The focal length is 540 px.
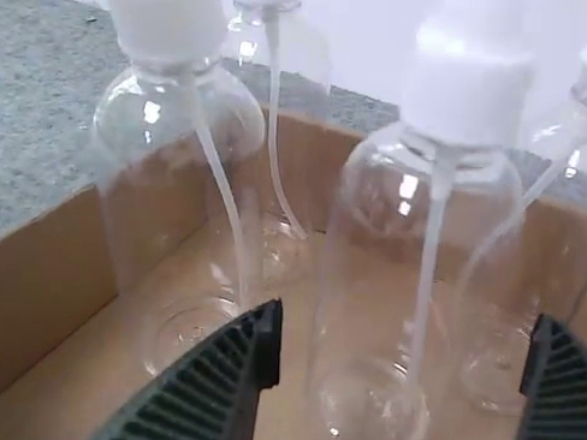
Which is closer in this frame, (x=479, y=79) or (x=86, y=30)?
(x=479, y=79)

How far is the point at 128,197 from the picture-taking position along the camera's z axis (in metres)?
0.139

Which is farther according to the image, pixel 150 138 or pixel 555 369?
pixel 150 138

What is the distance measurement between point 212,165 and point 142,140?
0.018m

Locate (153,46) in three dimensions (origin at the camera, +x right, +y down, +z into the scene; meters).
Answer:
(-0.029, -0.036, 0.113)

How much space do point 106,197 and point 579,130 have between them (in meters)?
0.118

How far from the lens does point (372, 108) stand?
0.357m

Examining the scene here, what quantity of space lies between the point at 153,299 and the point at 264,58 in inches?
3.13

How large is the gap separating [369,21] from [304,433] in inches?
10.48

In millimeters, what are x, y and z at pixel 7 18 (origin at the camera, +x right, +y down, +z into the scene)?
(-220, -156, 437)

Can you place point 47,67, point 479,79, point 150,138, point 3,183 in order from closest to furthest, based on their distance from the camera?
point 479,79 < point 150,138 < point 3,183 < point 47,67

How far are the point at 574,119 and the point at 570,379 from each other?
0.064 meters

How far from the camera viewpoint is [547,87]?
30.5 centimetres

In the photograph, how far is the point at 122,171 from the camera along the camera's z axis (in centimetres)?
13.5

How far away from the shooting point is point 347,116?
346mm

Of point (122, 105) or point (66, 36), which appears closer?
point (122, 105)

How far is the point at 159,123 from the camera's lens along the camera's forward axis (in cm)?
12.7

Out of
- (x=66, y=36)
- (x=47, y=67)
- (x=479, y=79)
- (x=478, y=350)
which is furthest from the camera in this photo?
(x=66, y=36)

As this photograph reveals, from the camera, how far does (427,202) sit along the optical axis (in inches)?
4.34

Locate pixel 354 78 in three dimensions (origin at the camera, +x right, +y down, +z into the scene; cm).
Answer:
(4.2, -9.8, 37.2)

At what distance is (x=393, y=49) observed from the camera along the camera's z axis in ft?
1.135

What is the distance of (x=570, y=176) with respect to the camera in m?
0.134

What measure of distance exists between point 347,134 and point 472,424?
11.2 cm
